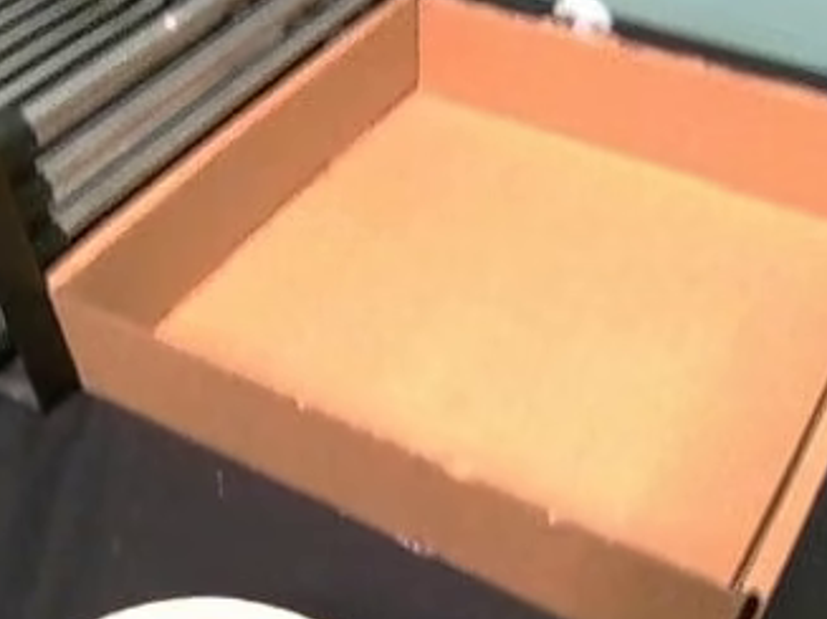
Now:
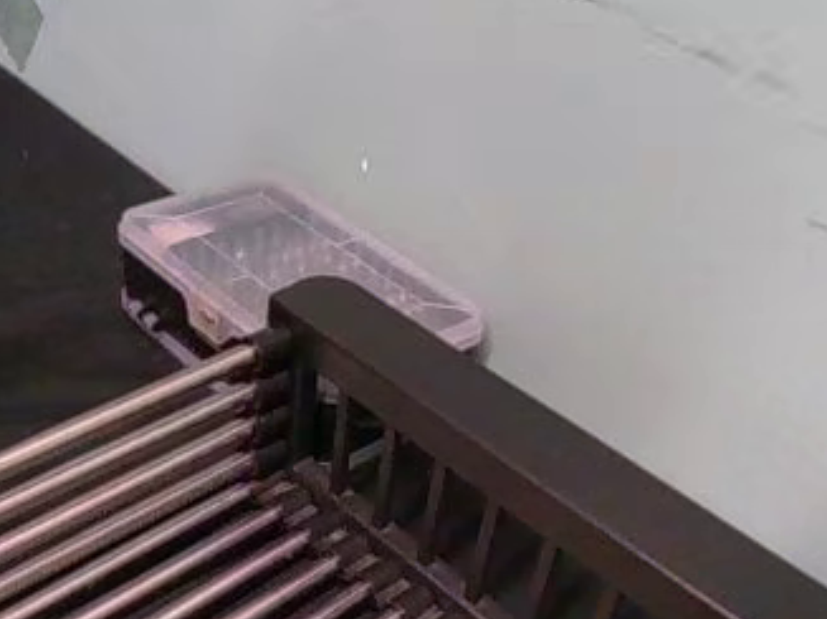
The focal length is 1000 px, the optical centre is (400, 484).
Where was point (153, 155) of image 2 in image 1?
out of view
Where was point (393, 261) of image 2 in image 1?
out of view
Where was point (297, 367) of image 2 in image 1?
out of view
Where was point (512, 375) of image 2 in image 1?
out of view
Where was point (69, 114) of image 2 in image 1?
out of view
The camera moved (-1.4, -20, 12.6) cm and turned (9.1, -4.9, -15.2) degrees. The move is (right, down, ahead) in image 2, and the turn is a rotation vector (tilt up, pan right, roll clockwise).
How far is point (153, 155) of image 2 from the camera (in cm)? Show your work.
In image 1: out of view, so can't triangulate
Estimated depth ~ 58.4 cm
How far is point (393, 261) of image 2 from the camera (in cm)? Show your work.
In image 1: out of view, so can't triangulate
Estimated depth ~ 43.7 cm
